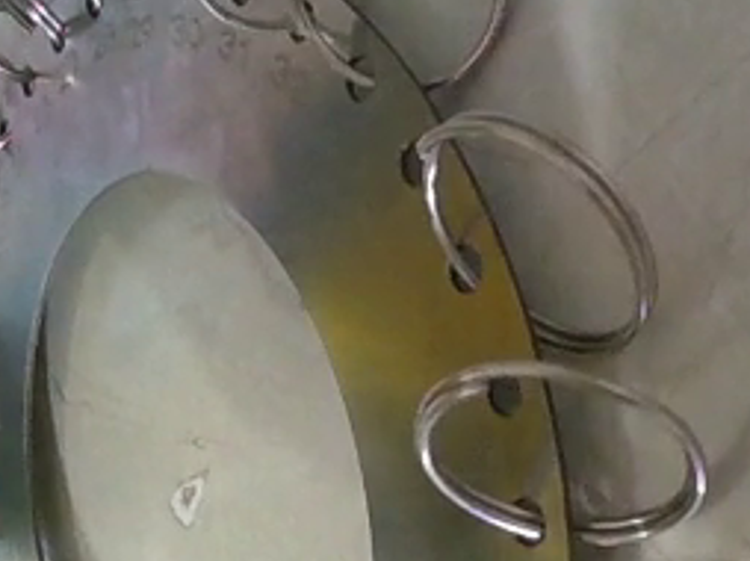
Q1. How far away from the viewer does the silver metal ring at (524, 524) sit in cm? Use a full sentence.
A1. Relative to the camera, the silver metal ring at (524, 524) sits at a depth of 10.3 cm.

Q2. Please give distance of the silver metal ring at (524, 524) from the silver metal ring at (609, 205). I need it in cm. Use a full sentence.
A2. The silver metal ring at (524, 524) and the silver metal ring at (609, 205) sit about 2.9 cm from each other.

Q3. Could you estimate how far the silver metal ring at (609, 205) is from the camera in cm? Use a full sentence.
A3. The silver metal ring at (609, 205) has a depth from the camera of 9.7 cm.

